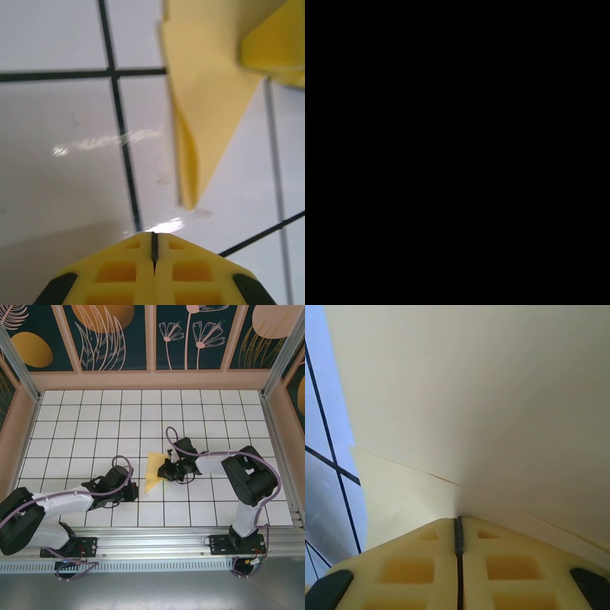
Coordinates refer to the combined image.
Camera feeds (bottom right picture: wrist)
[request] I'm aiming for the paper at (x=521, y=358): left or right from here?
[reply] right
